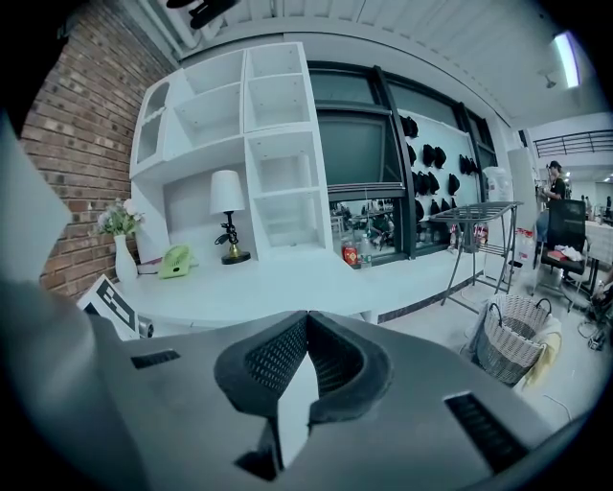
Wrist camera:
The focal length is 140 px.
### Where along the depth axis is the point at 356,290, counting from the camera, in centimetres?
around 26.0 cm

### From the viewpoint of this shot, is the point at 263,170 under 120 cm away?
yes

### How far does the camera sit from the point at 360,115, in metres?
around 1.096 m

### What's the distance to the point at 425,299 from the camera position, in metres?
around 1.015 m

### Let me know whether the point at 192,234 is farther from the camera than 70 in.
no

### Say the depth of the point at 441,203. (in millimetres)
around 1276 mm

